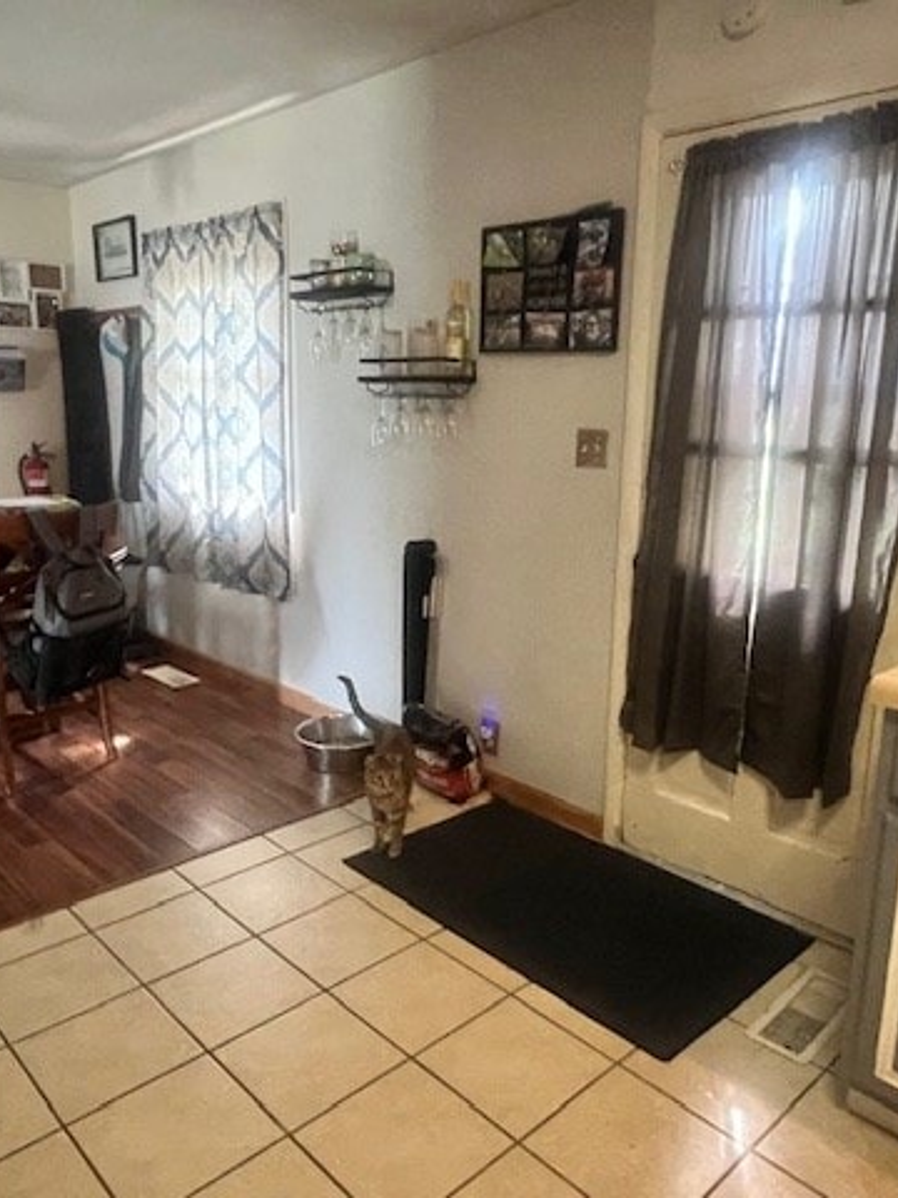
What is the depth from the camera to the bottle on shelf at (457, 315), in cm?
288.9
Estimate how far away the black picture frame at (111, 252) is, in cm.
445.7
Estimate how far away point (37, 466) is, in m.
4.77
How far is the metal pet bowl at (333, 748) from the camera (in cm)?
326.6
